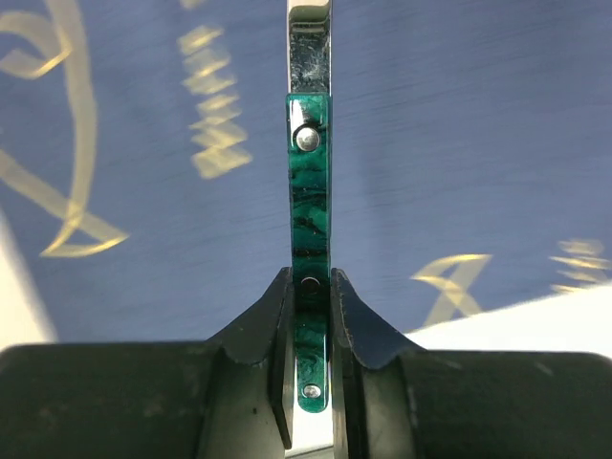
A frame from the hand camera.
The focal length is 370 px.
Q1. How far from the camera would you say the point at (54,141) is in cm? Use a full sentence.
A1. The point at (54,141) sits 23.0 cm from the camera.

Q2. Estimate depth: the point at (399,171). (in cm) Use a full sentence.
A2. From where the picture was taken, the point at (399,171) is about 25.0 cm away.

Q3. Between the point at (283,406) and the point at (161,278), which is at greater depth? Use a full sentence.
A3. Of the point at (283,406) and the point at (161,278), the camera is farther from the point at (161,278).

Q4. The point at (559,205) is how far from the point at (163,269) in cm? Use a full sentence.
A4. Between the point at (163,269) and the point at (559,205), the distance is 28.7 cm.

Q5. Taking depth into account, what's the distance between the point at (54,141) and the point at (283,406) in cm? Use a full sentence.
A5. The distance separating the point at (54,141) and the point at (283,406) is roughly 23.4 cm.

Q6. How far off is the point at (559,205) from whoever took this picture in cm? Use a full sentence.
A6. The photo places the point at (559,205) at a depth of 26.7 cm.

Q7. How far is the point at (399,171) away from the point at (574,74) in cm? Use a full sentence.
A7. distance from the point at (399,171) to the point at (574,74) is roughly 12.9 cm

